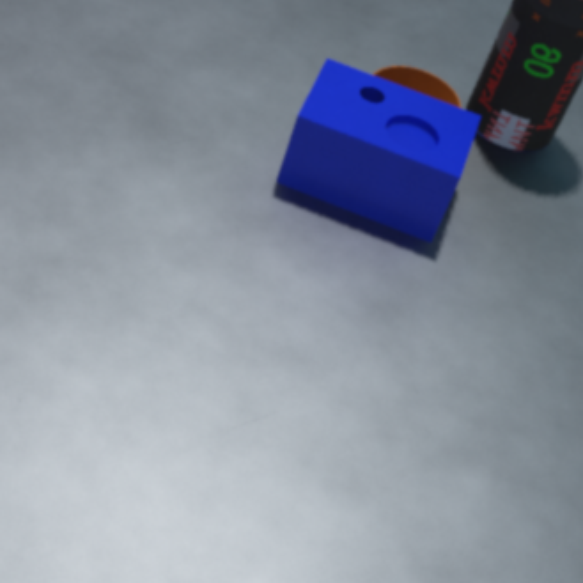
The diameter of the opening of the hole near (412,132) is 1.1 inches.
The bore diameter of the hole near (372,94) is 0.5 inches.
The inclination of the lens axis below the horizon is 44 deg.
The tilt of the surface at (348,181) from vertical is 0 deg.
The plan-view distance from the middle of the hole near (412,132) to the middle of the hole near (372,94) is 1.3 inches.
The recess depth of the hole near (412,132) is 0.2 inches.
